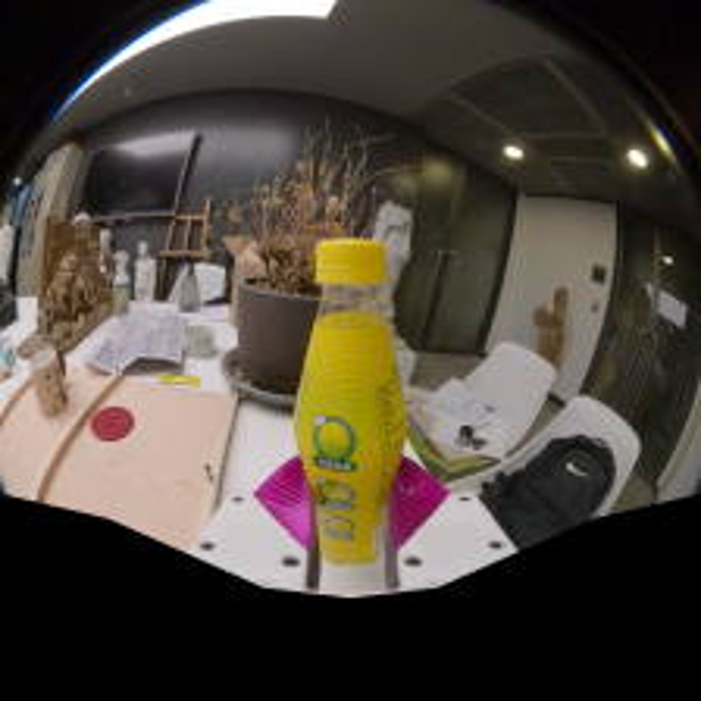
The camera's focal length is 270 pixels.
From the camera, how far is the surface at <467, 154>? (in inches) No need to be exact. 101 inches
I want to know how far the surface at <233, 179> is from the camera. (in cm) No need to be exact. 199 centimeters
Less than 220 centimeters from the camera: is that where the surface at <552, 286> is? nope
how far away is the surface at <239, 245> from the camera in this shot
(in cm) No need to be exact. 80 centimeters
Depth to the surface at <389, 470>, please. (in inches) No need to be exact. 4 inches
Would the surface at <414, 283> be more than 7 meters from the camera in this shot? nope
